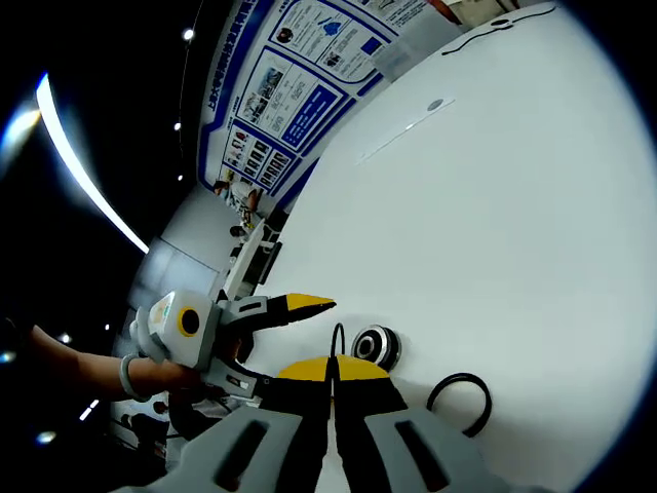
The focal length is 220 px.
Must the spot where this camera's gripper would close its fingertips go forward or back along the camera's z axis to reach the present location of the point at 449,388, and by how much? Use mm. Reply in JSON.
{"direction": "back", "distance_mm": 19}

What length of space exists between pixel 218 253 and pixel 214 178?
60.35 inches

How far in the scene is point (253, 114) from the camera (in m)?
2.193

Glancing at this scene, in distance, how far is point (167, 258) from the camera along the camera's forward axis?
11.565ft

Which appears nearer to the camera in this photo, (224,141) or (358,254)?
(358,254)

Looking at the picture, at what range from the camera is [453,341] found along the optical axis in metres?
0.124

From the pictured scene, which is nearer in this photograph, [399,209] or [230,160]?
[399,209]

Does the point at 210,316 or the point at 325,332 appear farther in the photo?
the point at 325,332

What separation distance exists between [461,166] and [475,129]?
0.222 ft

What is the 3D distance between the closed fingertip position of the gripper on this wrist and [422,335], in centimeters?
6.9

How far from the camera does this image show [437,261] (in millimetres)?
172

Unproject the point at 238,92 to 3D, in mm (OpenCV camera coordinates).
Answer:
(-1129, -1942, 1904)

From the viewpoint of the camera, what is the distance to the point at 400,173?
0.298 meters

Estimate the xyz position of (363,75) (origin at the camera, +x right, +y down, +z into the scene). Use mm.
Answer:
(297, -1681, 1520)

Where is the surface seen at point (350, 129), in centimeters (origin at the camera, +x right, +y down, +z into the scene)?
(7.7, -52.7, 81.4)

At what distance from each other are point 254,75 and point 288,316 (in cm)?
262.4

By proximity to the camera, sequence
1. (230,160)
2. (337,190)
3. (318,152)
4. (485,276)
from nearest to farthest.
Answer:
(485,276), (337,190), (318,152), (230,160)

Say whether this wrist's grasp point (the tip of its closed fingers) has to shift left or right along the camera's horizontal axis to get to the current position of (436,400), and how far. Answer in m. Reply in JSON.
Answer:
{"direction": "right", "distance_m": 0.065}

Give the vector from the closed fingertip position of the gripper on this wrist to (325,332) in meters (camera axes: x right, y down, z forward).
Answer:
(-0.012, 0.036, 0.133)

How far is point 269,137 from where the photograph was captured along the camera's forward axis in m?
2.515

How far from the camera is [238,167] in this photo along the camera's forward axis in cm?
324.5

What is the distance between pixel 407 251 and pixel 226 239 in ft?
14.982

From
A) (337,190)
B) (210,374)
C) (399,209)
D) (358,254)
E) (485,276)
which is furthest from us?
(337,190)

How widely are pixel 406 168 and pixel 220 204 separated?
15.622 ft

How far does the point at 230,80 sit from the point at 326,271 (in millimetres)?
2765

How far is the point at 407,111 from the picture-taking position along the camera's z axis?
40.4cm

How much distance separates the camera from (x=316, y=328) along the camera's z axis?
0.921 ft
